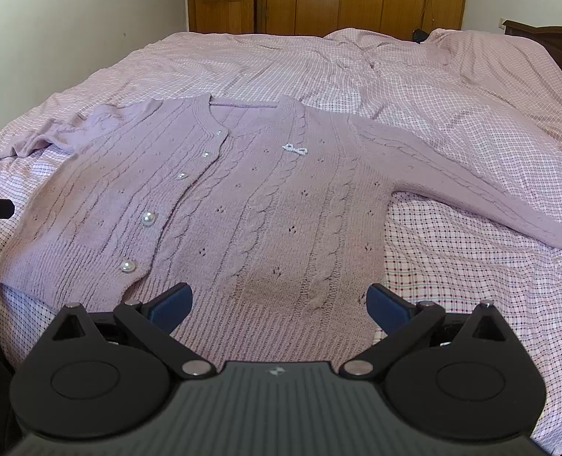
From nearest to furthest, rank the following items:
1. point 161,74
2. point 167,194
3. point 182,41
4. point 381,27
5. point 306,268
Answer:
point 306,268, point 167,194, point 161,74, point 182,41, point 381,27

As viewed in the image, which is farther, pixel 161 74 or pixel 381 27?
pixel 381 27

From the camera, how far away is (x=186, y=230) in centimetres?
24.8

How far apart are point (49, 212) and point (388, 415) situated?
1.312 ft

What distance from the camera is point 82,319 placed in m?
0.07

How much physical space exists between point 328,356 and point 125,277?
17.8 centimetres

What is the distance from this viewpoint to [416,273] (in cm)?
22.3

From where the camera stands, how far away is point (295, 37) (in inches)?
50.21

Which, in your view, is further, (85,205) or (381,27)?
(381,27)

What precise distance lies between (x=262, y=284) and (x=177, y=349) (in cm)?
15.0

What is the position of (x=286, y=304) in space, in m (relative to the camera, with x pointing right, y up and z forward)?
(0.004, -0.059, 0.205)

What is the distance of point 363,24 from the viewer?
2.18 metres

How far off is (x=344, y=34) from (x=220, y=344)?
5.036ft

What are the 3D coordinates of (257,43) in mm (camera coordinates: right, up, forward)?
(-104, 845, 1045)

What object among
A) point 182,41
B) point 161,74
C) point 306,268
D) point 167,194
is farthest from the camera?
point 182,41

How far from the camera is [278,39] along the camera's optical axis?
1173mm

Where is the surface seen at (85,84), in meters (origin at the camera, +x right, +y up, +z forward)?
(-0.738, 0.547, 0.737)

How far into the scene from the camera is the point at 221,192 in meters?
0.29

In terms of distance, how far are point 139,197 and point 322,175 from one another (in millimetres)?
216

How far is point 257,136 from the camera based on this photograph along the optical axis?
1.287 ft

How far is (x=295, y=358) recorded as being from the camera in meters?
0.18

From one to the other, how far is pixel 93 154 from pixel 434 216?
0.51 meters

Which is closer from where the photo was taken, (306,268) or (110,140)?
(306,268)
